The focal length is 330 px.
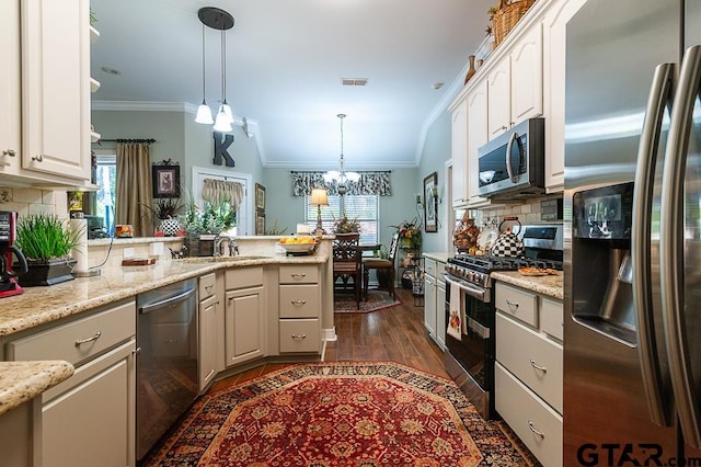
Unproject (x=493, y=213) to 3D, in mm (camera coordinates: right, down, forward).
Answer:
(1378, -195, 3211)

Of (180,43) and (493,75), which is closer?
(493,75)

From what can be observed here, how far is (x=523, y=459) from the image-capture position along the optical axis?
5.30ft

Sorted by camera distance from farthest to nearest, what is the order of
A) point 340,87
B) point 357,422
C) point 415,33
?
1. point 340,87
2. point 415,33
3. point 357,422

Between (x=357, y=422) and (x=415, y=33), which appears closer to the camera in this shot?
(x=357, y=422)

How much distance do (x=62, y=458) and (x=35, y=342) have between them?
0.41 metres

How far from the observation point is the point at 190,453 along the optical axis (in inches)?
66.2

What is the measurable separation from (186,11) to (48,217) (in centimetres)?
203

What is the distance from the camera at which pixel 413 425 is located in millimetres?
1906

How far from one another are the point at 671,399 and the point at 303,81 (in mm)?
4196

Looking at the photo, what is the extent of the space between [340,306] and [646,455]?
4.18 m

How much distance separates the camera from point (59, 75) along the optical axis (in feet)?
4.63

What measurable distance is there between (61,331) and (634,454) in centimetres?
166

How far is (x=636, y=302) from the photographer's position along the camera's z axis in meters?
0.72

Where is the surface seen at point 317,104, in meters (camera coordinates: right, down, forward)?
(-0.49, -1.87, 4.84)

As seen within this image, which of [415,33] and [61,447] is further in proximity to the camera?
[415,33]

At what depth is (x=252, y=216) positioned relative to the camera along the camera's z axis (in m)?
5.79

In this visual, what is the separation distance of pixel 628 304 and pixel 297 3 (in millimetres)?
2869

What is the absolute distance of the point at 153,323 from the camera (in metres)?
1.61

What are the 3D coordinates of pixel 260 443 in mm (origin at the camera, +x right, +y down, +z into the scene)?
(-478, 1109, 1761)

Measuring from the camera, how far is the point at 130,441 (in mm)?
1416

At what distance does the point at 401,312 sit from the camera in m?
4.49

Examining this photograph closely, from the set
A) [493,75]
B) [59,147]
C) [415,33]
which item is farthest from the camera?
[415,33]
